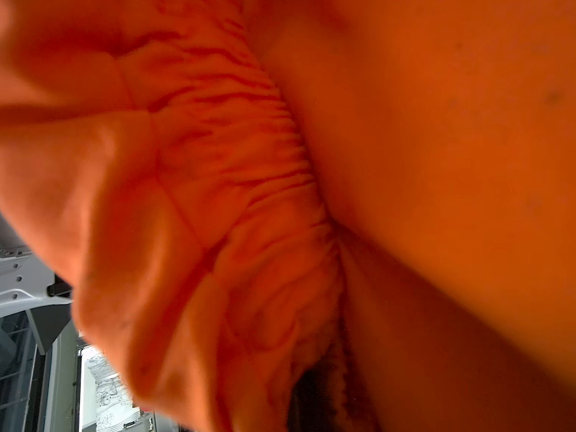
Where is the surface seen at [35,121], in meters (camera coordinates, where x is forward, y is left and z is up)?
(0.046, 0.051, 0.018)

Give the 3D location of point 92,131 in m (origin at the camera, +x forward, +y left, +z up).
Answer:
(0.047, 0.039, 0.016)

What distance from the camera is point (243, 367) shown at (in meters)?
0.066

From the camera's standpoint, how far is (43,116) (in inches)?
1.81

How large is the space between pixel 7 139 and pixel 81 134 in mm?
15

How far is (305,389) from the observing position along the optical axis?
0.083 meters

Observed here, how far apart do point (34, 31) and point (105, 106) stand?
0.016m

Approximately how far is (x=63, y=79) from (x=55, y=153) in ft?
0.045

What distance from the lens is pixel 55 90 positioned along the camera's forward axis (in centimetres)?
4.5

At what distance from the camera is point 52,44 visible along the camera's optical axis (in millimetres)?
44

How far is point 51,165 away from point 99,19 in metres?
0.029

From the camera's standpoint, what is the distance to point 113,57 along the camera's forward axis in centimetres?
4.9

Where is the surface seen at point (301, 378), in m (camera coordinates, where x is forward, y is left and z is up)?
(0.084, -0.004, -0.050)

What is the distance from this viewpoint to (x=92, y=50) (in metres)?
0.048

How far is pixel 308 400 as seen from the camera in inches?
3.26

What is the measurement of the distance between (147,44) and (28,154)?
0.032m

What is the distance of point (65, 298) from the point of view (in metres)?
0.270
